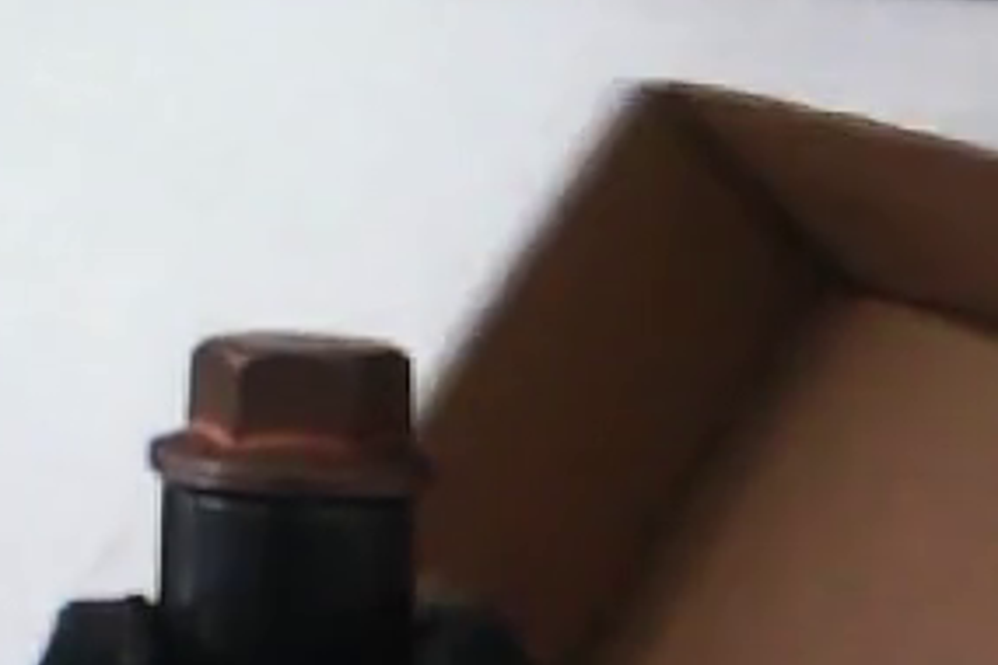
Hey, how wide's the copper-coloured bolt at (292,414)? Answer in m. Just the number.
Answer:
0.014
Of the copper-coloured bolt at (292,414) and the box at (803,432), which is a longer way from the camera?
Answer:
box
